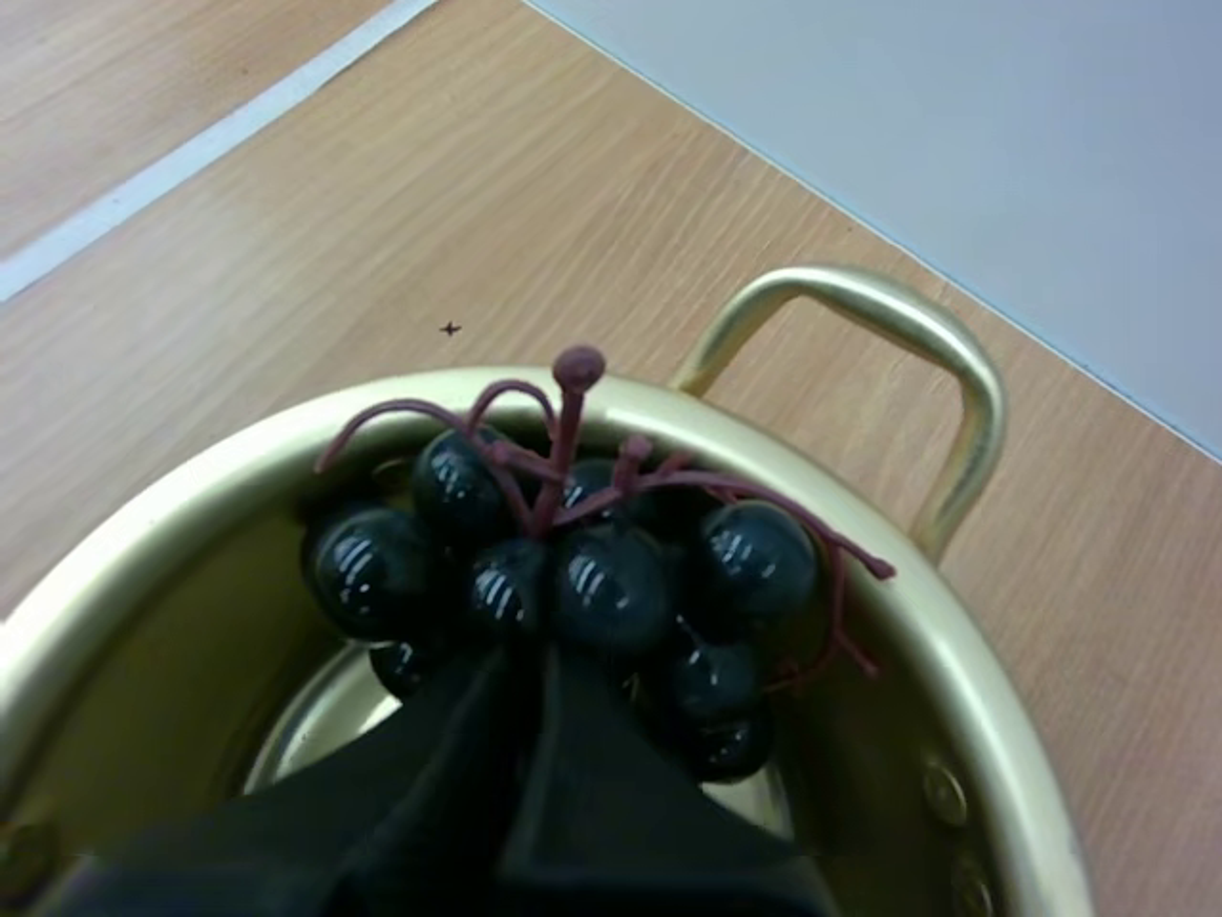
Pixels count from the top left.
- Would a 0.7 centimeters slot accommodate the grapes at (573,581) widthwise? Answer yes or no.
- no
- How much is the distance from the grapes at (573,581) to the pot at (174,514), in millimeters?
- ~65 millimeters
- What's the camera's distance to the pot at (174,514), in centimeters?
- ~11.5 centimeters
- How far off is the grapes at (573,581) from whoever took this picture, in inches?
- ~4.0 inches
